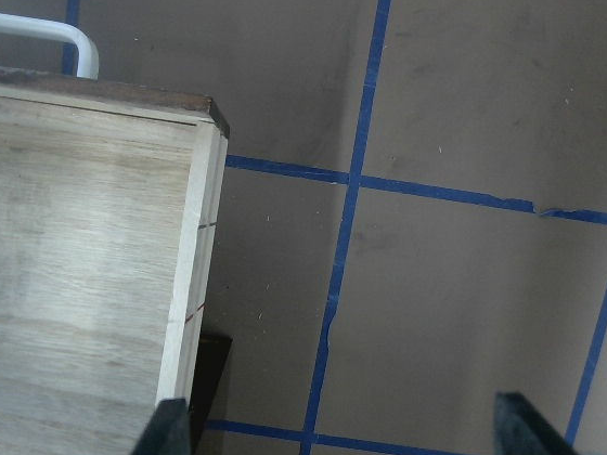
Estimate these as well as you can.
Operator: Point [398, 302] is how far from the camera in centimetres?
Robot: Roughly 44 cm from the viewpoint.
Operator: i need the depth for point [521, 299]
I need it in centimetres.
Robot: Looks like 44 cm.
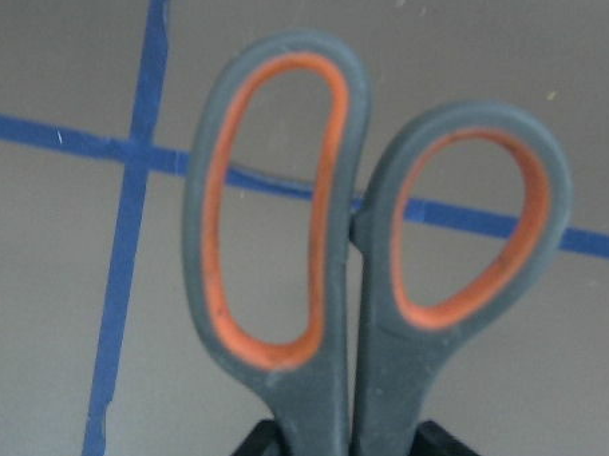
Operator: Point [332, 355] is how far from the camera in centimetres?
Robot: Roughly 15 cm from the viewpoint.
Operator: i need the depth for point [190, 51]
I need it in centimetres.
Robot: Looks like 24 cm.
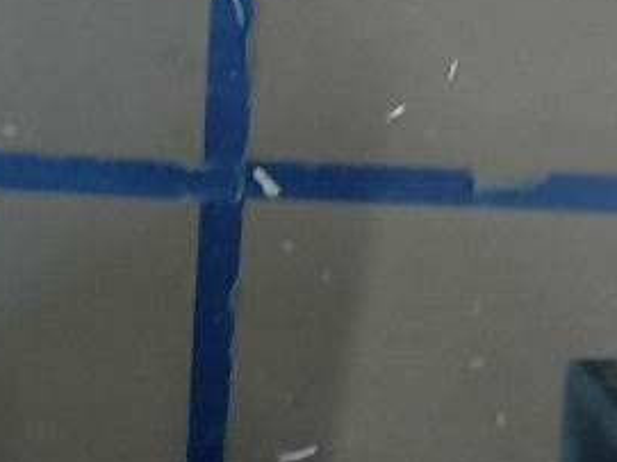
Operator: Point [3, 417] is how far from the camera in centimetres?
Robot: Roughly 27 cm from the viewpoint.
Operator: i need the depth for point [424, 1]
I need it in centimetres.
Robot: Looks like 22 cm.
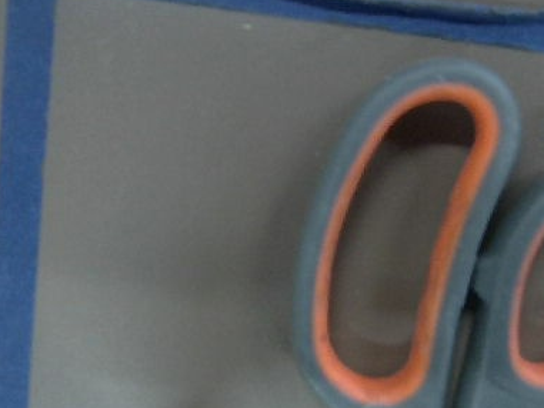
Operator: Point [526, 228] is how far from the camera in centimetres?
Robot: Roughly 13 cm from the viewpoint.
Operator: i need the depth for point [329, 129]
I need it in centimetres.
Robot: Looks like 14 cm.
